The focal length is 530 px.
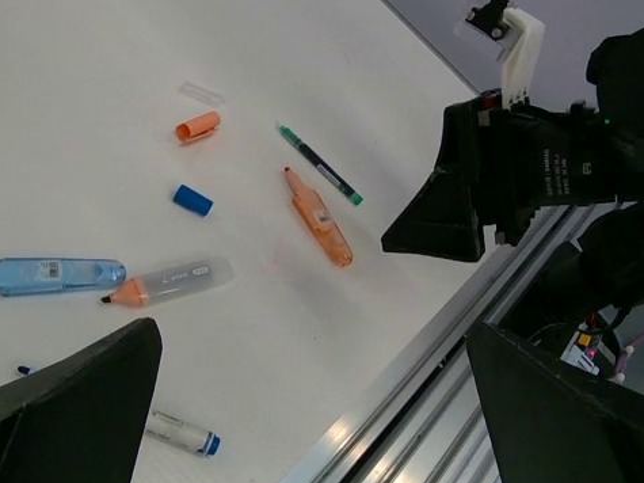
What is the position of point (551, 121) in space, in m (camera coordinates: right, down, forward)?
(0.137, -0.072, 0.317)

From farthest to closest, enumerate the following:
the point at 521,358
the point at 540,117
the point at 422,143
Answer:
the point at 422,143, the point at 540,117, the point at 521,358

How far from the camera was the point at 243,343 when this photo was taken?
414 millimetres

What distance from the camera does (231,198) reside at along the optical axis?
48.6 centimetres

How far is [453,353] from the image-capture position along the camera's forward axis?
506 millimetres

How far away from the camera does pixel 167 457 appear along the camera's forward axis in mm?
347

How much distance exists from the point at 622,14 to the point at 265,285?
611 mm

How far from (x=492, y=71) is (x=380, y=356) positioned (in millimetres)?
555

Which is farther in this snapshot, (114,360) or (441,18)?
(441,18)

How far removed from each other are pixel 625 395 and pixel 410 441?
368 millimetres

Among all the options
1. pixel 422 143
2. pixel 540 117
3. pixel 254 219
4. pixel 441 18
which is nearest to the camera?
pixel 540 117

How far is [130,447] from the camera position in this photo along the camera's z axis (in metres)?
0.123

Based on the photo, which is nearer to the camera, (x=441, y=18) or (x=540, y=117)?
(x=540, y=117)

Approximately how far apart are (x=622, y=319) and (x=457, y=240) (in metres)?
0.357

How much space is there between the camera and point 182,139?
1.625ft

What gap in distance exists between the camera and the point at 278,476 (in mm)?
370

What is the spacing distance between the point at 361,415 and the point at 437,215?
0.178m

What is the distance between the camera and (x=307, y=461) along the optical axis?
0.385 metres

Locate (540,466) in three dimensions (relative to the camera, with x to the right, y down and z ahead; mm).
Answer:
(42, 43, 98)

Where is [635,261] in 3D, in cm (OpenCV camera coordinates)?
(28.5, 1.8, 47.6)

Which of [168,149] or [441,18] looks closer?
[168,149]

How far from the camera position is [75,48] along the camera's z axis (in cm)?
50.3

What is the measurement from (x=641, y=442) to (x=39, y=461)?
0.296ft
